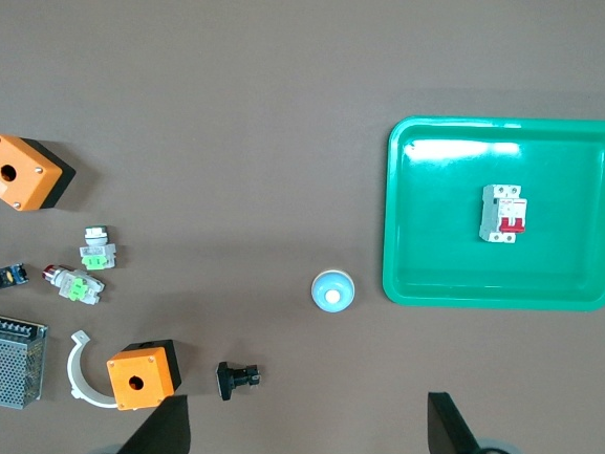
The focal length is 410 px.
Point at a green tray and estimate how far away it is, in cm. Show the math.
Pixel: (570, 167)
Edges: (506, 307), (511, 118)
Apparent span = √((511 − 506)² + (307 − 118)²) = 189 px
Real span ≈ 26.4 cm
Depth = focal length × real span / apparent span = 410 × 26.4 / 189 = 57.3 cm
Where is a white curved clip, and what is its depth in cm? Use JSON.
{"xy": [82, 390], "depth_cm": 63.2}
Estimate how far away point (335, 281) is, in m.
0.583
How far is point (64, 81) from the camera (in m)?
0.573
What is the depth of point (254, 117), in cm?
57.5
